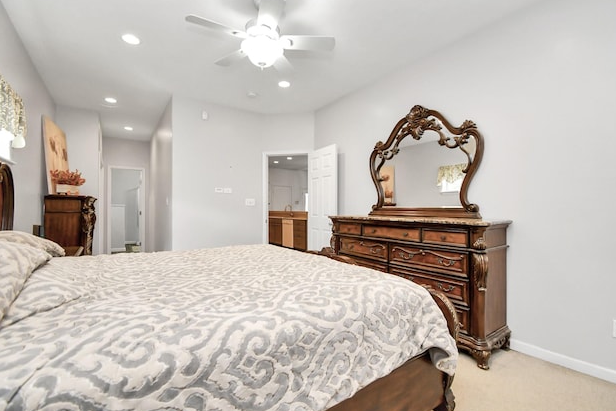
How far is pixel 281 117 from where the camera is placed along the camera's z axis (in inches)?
189

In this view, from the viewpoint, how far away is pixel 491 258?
6.99 feet

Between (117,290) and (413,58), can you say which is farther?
(413,58)

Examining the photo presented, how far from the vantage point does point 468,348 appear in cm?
204

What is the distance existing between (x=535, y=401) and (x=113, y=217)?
963cm

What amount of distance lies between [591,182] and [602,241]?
1.31ft

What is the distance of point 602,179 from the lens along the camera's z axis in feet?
6.13

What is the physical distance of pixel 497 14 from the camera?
7.60ft

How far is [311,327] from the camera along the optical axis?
927mm

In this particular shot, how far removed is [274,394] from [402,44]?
120 inches

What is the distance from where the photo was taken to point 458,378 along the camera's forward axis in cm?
184

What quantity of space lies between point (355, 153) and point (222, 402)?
3.45m

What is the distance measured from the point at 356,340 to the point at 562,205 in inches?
79.3

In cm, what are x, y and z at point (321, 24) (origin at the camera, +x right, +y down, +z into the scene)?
(12, -156, 245)

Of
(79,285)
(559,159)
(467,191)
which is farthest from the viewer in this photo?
(467,191)

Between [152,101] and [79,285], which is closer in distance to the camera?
[79,285]

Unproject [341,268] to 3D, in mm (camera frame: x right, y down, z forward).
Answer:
(186, 349, 1562)

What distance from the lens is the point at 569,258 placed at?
200 centimetres

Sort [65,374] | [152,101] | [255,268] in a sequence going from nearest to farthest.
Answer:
[65,374] < [255,268] < [152,101]

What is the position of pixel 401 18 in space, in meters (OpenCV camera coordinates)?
(0.79, -1.57, 2.38)

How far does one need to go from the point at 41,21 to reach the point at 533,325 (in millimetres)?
4777

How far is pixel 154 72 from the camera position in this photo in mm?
3349

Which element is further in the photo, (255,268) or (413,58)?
(413,58)
